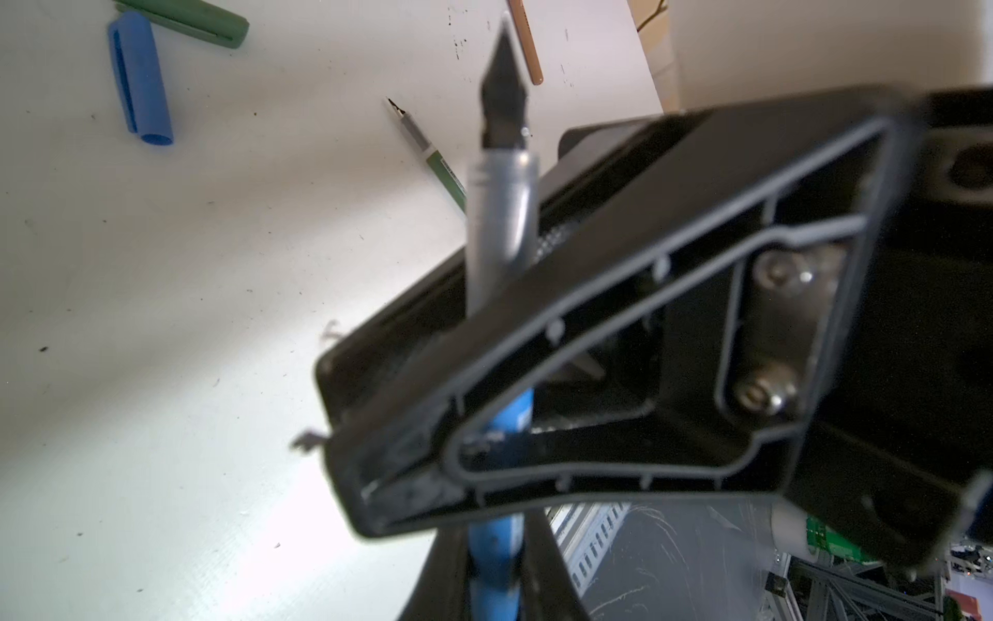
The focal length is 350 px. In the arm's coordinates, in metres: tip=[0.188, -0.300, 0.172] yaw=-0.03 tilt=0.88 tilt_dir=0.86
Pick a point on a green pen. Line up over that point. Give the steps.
Green pen: pixel (429, 151)
Spot straight below the gripper: (340, 435)
Offset right in the image ≈ 0.046 m
Offset up in the image ≈ 0.191 m
Image right, in the arm's axes = (cos(yaw), sin(yaw)) = (cos(-0.03), sin(-0.03)) = (1.000, -0.030)
Image up, in the arm's axes = (-sin(yaw), cos(yaw)) = (0.030, 1.000)
Move = offset right × image right + offset up × image up = 0.046 × (1.000, -0.030) + 0.191 × (0.030, 1.000) = (0.052, 0.190) m
Target = tip + move = (0.188, -0.300) + (0.052, 0.190) = (0.240, -0.110) m
Length of the move = √(0.052² + 0.190²) = 0.197 m
Lined up already (within 0.02 m)? 0.197 ≥ 0.02, so no
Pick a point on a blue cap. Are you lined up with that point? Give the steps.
Blue cap: pixel (129, 33)
Spot straight below the gripper: (340, 435)
Offset right in the image ≈ -0.115 m
Offset up in the image ≈ 0.190 m
Image right, in the arm's axes = (cos(yaw), sin(yaw)) = (cos(-0.03), sin(-0.03)) = (1.000, -0.030)
Image up, in the arm's axes = (-sin(yaw), cos(yaw)) = (0.030, 1.000)
Move = offset right × image right + offset up × image up = -0.115 × (1.000, -0.030) + 0.190 × (0.030, 1.000) = (-0.109, 0.193) m
Target = tip + move = (0.188, -0.300) + (-0.109, 0.193) = (0.079, -0.107) m
Length of the move = √((-0.109)² + 0.193²) = 0.222 m
Lined up (within 0.02 m)? 0.222 ≥ 0.02, so no
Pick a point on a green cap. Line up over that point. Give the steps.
Green cap: pixel (191, 20)
Spot straight below the gripper: (340, 435)
Offset right in the image ≈ -0.093 m
Offset up in the image ≈ 0.210 m
Image right, in the arm's axes = (cos(yaw), sin(yaw)) = (cos(-0.03), sin(-0.03)) = (1.000, -0.030)
Image up, in the arm's axes = (-sin(yaw), cos(yaw)) = (0.030, 1.000)
Move = offset right × image right + offset up × image up = -0.093 × (1.000, -0.030) + 0.210 × (0.030, 1.000) = (-0.087, 0.213) m
Target = tip + move = (0.188, -0.300) + (-0.087, 0.213) = (0.101, -0.087) m
Length of the move = √((-0.087)² + 0.213²) = 0.230 m
Lined up already (within 0.02 m)? 0.230 ≥ 0.02, so no
